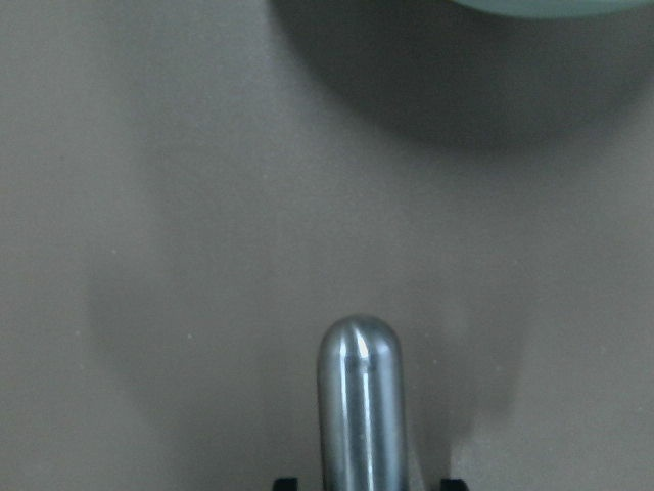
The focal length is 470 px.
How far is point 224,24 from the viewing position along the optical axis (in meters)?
0.145

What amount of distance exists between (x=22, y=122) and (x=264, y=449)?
130mm

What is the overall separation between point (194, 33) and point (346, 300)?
95 mm

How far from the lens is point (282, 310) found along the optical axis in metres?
0.152

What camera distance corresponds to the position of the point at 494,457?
0.156m

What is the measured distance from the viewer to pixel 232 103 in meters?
0.147

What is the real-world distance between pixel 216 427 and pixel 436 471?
0.074 m

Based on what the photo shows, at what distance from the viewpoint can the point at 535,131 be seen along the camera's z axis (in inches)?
5.78

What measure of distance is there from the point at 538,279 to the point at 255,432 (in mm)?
104

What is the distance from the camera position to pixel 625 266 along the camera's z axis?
15.0cm

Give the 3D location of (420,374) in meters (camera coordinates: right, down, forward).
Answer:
(0.030, 0.043, 0.154)

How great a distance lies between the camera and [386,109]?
0.147m

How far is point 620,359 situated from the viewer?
15.3 cm

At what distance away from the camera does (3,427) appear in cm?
15.6

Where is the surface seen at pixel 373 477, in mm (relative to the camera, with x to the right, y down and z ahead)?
(13, 68, 137)

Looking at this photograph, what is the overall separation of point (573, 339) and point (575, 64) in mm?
86

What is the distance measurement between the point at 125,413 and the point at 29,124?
97mm

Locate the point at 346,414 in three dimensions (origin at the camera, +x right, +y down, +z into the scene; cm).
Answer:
(0.5, 4.9, 13.5)

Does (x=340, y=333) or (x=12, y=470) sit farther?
(x=12, y=470)
